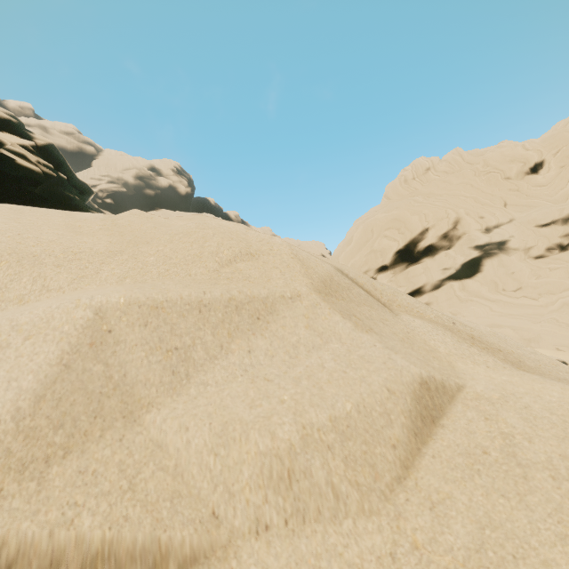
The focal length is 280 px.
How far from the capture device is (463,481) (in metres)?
0.44

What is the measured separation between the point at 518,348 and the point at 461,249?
35.1m

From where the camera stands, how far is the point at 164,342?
588mm

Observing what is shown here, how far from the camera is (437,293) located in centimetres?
3070

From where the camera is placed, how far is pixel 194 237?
113 centimetres

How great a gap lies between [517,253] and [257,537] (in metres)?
38.2

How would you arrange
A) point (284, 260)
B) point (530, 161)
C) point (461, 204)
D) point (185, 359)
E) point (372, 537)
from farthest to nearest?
point (530, 161)
point (461, 204)
point (284, 260)
point (185, 359)
point (372, 537)

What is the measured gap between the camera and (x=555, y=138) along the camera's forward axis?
36625 millimetres

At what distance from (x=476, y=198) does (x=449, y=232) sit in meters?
8.54

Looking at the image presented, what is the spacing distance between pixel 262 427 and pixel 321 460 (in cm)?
10

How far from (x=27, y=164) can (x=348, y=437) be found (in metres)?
13.6

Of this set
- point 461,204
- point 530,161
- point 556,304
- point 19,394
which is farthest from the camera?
point 530,161

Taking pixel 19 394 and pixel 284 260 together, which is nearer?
pixel 19 394

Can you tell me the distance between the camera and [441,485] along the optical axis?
442 mm

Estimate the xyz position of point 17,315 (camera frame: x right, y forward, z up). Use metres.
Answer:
(-0.51, 0.55, -0.06)

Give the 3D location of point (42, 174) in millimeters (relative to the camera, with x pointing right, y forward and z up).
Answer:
(-8895, 10445, 4031)

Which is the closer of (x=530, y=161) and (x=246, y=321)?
(x=246, y=321)

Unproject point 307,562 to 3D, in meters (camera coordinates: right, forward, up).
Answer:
(0.03, 0.38, -0.37)

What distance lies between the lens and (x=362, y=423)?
0.50m

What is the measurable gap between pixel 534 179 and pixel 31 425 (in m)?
50.1

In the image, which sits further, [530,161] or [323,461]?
[530,161]

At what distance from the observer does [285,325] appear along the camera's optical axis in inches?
28.0

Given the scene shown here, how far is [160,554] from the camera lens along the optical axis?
1.18ft
